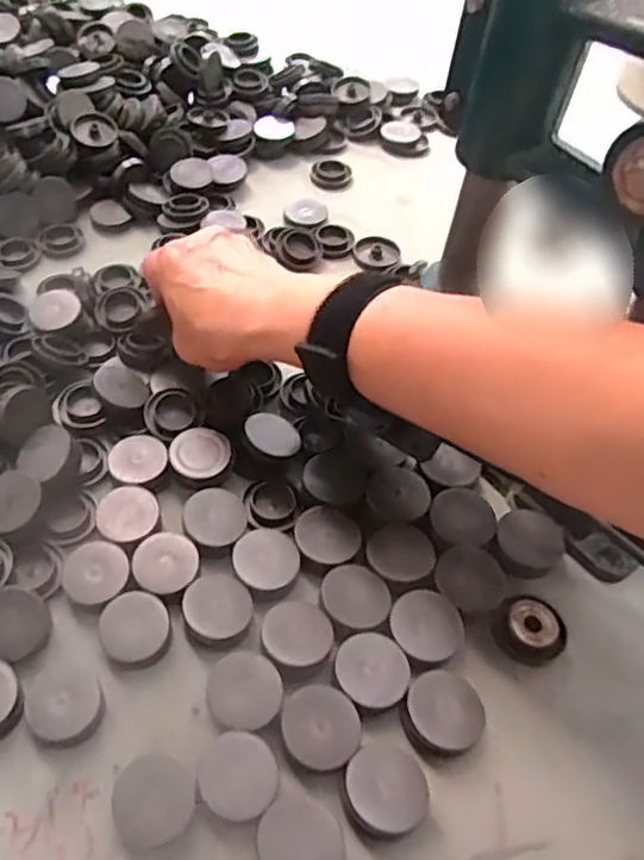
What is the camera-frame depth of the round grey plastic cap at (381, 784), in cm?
28.3
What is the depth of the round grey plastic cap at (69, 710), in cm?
30.4
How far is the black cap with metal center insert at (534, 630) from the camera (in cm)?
32.6
